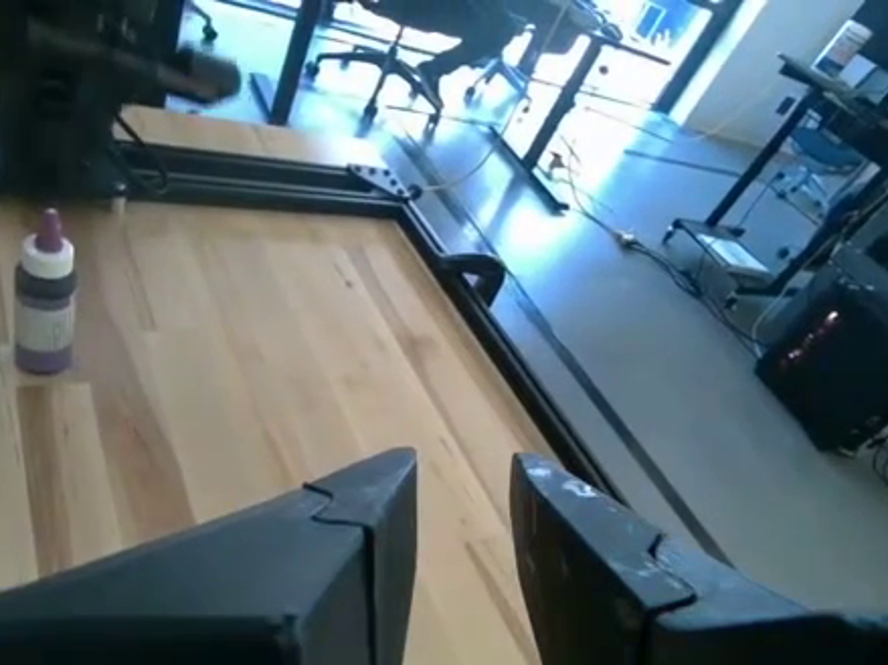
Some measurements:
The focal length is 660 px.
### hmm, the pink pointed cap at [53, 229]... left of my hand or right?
The pink pointed cap at [53, 229]? left.

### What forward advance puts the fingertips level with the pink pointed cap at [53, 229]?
Still 0.280 m.

